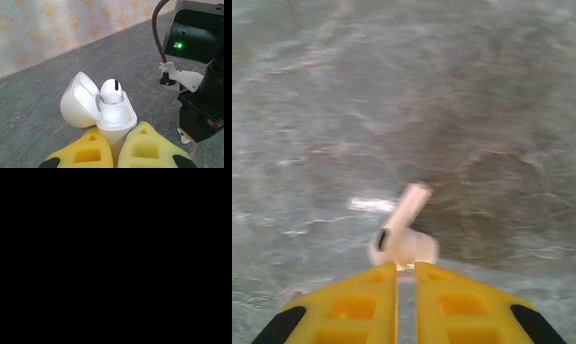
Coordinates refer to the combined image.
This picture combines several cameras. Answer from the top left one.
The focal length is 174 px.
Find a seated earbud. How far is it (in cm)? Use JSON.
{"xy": [112, 90], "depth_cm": 11.3}
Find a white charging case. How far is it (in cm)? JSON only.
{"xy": [116, 117], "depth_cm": 8.8}
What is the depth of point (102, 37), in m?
0.73
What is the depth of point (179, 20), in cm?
20.2
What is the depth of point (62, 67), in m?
0.57
